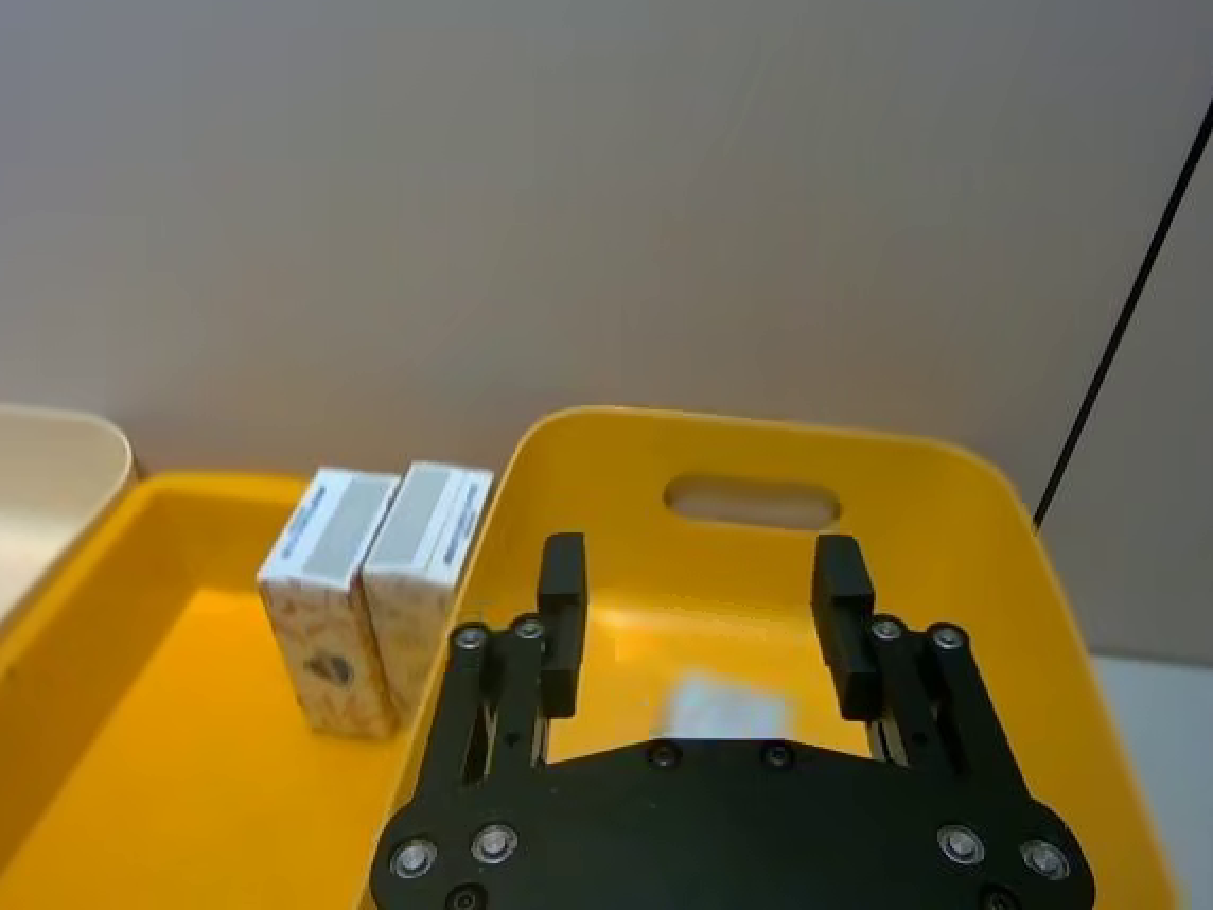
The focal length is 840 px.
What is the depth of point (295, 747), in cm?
34.8
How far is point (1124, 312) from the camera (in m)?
0.310
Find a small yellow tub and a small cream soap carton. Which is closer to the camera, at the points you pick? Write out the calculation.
Small yellow tub: at (151, 771), depth ≈ 33.8 cm
Small cream soap carton: at (312, 590), depth ≈ 29.5 cm
Compare the depths: 29.5 < 33.8
Closer to the camera: small cream soap carton
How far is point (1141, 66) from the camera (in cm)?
25.9
